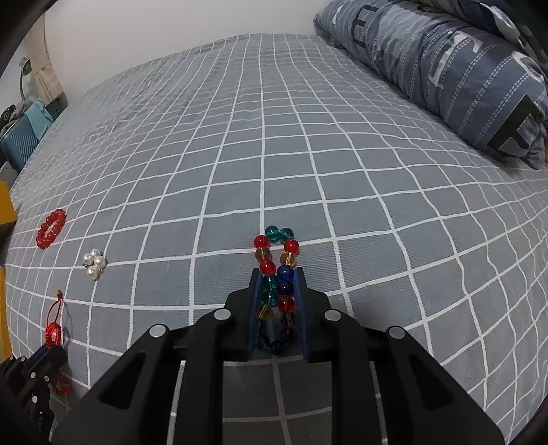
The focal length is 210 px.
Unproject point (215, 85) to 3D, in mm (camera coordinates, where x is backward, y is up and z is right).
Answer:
(-407, 327, -153)

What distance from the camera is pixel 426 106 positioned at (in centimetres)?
32.4

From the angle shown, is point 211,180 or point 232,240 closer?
point 232,240

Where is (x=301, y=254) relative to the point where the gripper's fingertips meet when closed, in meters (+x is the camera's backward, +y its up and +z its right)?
(-0.010, 0.016, 0.013)

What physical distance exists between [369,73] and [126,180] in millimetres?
637

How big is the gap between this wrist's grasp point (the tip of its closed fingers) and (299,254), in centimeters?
2.2

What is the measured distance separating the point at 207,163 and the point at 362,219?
0.534 ft

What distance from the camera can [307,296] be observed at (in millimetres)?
85

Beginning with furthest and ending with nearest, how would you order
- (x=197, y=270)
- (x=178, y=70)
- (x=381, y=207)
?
(x=178, y=70)
(x=381, y=207)
(x=197, y=270)

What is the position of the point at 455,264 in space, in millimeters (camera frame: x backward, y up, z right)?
(-119, -32, 136)

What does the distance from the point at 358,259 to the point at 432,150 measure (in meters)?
0.21

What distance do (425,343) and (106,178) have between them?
0.38 m

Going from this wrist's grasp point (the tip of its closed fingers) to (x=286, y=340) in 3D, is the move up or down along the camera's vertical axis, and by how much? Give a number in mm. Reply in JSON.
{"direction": "down", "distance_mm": 29}

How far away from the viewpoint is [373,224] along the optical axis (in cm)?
15.0

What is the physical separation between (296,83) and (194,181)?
0.34 metres

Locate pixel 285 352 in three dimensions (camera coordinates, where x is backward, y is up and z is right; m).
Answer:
(-0.104, -0.074, 0.004)

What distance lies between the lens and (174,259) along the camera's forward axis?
0.14 metres

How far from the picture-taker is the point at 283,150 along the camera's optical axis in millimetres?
216

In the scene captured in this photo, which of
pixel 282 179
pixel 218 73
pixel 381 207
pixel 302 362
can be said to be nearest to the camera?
pixel 302 362

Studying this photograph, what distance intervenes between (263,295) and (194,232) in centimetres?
7.8

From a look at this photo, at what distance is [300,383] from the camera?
0.09 metres

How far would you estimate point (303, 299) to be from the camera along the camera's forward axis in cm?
8.3

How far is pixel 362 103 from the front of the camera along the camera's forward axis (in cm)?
31.1

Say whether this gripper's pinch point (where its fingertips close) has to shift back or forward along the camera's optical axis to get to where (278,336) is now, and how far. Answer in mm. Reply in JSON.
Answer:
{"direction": "back", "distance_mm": 23}

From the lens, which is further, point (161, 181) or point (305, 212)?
point (161, 181)

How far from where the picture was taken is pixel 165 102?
0.37 metres
